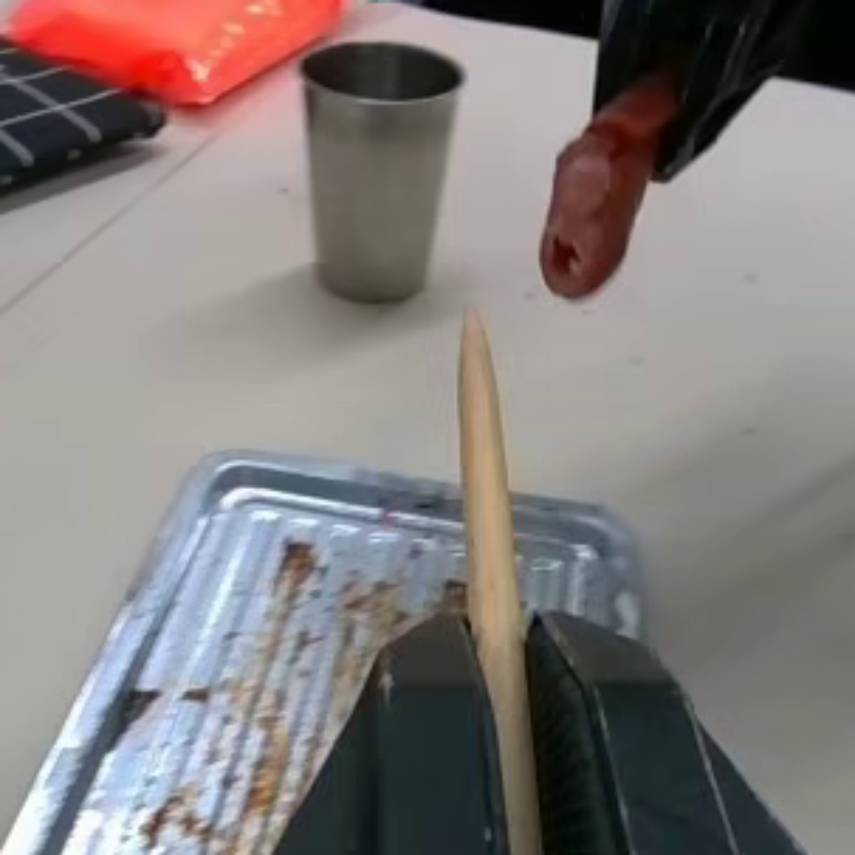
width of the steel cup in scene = 5.2 centimetres
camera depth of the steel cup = 41.3 centimetres
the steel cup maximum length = 10.0 centimetres
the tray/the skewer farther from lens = The tray
